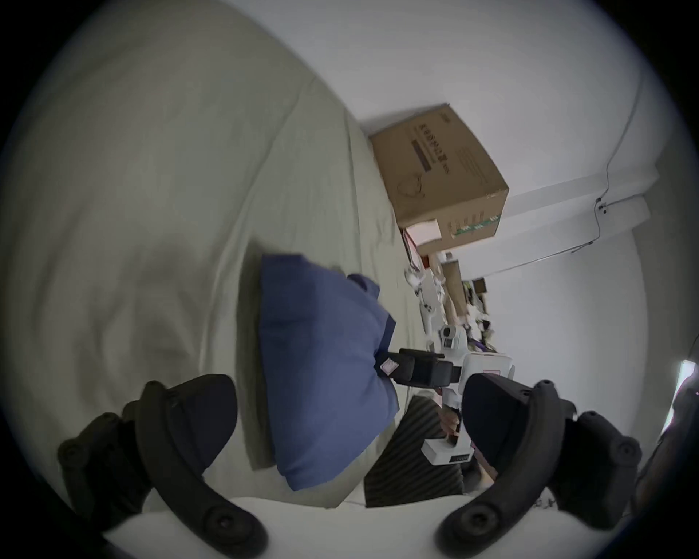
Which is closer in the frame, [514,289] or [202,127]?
[202,127]

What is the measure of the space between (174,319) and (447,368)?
29.5cm

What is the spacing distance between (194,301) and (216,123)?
0.601 ft

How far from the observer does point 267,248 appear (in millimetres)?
179

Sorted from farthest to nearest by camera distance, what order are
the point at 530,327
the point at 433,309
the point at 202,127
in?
the point at 530,327
the point at 433,309
the point at 202,127

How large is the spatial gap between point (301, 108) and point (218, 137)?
282 mm

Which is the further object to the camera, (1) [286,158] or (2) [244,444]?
(1) [286,158]

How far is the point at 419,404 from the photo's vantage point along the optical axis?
1.493 feet

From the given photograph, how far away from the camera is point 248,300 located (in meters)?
0.148

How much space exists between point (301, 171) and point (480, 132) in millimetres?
1348

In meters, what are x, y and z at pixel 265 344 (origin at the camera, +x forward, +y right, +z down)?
(0.139, -0.062, 0.047)

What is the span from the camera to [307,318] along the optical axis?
0.473ft

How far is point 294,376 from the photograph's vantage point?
0.128 m

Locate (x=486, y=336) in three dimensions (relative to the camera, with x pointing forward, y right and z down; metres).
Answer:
(2.429, 1.920, 0.785)

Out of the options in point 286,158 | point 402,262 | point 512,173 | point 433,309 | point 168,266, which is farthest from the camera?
point 512,173

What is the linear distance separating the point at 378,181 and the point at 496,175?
1.605ft

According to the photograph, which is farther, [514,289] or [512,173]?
[514,289]

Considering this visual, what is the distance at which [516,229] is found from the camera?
84.68 inches

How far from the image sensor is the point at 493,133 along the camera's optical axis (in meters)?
0.900

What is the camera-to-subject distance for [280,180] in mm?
220

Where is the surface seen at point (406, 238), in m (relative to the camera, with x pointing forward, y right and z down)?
(0.832, 0.234, -0.175)

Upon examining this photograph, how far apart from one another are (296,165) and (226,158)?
0.402 feet

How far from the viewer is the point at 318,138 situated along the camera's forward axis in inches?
13.87
